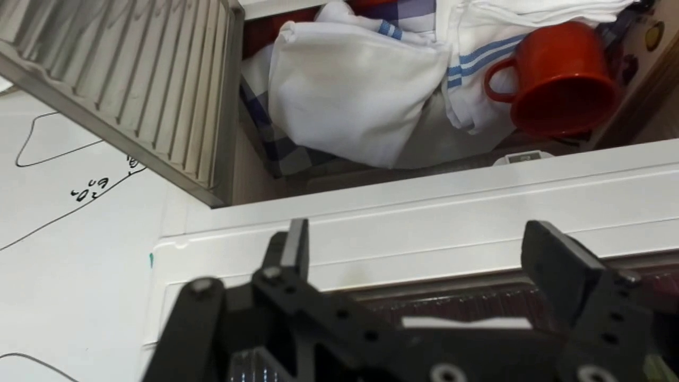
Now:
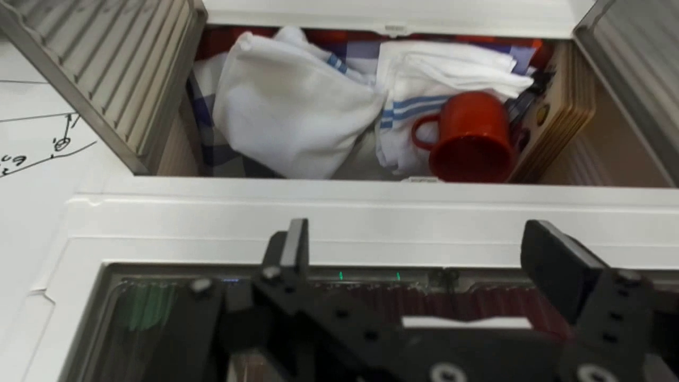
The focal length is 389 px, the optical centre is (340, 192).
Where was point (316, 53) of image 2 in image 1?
[365, 24]
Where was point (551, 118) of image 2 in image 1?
[669, 40]
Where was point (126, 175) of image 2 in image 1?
[203, 209]
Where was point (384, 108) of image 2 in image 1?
[449, 66]
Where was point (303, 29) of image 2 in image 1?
[347, 2]
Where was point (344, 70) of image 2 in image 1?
[398, 35]
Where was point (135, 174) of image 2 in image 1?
[211, 207]
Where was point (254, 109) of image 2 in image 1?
[309, 98]
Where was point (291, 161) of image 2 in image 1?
[357, 144]
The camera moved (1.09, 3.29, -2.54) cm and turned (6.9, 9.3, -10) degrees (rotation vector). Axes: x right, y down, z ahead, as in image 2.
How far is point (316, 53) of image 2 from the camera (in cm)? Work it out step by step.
In image 1: (365, 24)
Lens distortion: small
With the camera's turn undone = (365, 24) rotated by (-6.9, -9.3, 10) degrees = (326, 78)
Shift in y = 78 - 53 = 25 px
Pixels from centre = 78 - 192 = -114 px
Depth = (focal length * move down - pixels from centre * move ahead) / shift = (389 * 3.29 - (-114) * (-2.54)) / 25 = (1279.81 - 289.56) / 25 = 990.25 / 25 = 39.6 cm
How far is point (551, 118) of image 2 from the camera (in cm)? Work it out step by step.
In image 1: (669, 40)
Lens distortion: small
With the camera's turn undone = (669, 40) rotated by (-6.9, -9.3, 10) degrees = (580, 151)
Shift in y = 151 - 118 = 33 px
Pixels from centre = 151 - 192 = -41 px
Depth = (focal length * move down - pixels from centre * move ahead) / shift = (389 * 3.29 - (-41) * (-2.54)) / 33 = (1279.81 - 104.14) / 33 = 1175.67 / 33 = 35.6 cm
